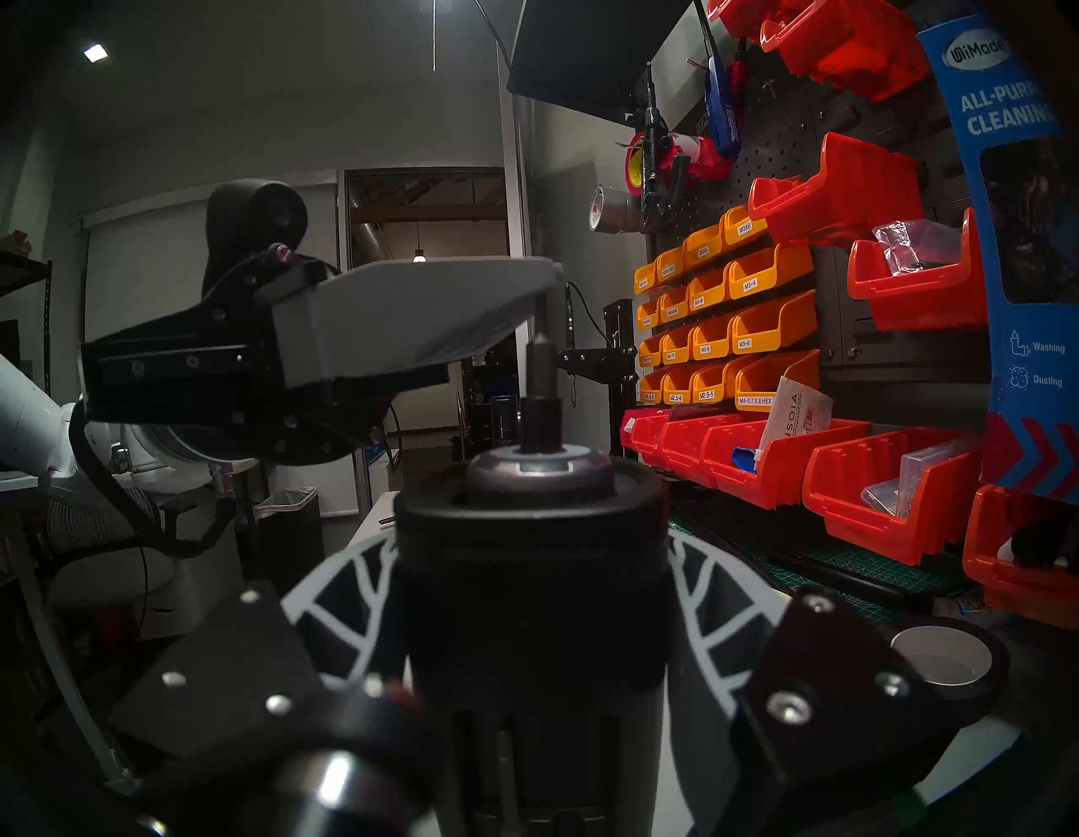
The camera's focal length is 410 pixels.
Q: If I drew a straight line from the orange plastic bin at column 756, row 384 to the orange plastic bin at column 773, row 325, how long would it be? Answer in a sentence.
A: It's about 8.4 centimetres.
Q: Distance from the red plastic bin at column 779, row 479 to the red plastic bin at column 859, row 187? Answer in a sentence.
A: It comes to 27.7 centimetres.
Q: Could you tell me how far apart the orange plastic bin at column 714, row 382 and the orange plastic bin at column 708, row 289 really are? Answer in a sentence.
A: My estimate is 15.2 centimetres.
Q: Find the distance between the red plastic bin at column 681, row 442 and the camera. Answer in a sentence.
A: It's 54.4 centimetres away.
